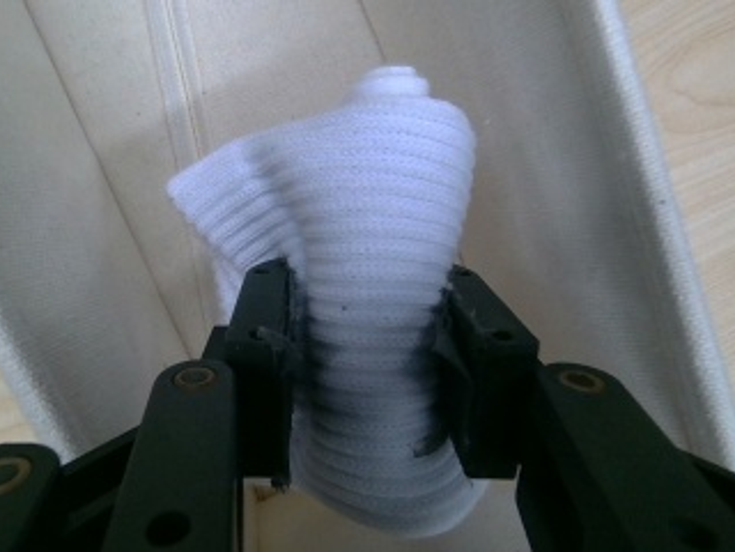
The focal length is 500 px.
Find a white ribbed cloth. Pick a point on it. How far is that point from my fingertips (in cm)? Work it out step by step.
Where the fingertips would meet: at (357, 309), depth ≈ 11.4 cm
White ribbed cloth: at (368, 286), depth ≈ 9.2 cm
Forward = object depth - fingertip depth = 9.2 - 11.4 = -2.2 cm
Right of the fingertips ≈ 0.0 cm
Down from the fingertips ≈ -0.6 cm
Straight-line distance = √(forward² + right² + down²) = √((-2.2)² + 0.0² + (-0.6)²) = 2.3 cm
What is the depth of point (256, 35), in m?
0.163
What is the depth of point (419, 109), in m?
0.093
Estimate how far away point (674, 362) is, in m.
0.088
